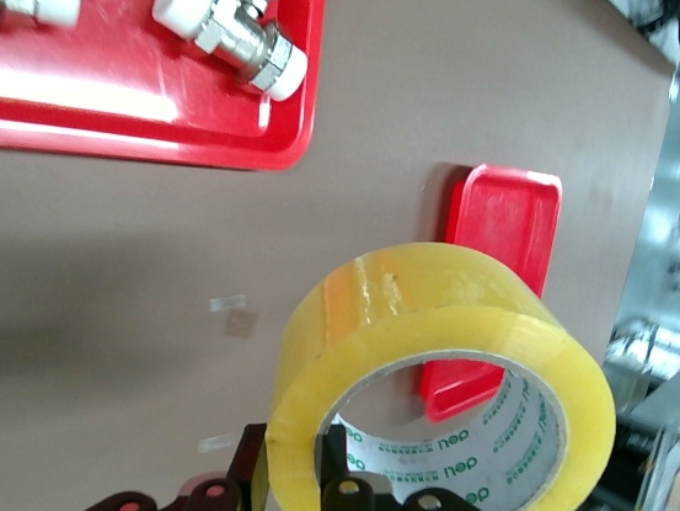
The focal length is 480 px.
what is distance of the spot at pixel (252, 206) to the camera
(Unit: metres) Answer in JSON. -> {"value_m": 0.398}
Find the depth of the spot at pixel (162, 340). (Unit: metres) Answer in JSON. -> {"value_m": 0.367}
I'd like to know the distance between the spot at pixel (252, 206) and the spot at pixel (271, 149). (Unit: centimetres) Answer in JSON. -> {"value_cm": 5.5}
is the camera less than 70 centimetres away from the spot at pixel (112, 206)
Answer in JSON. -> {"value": true}
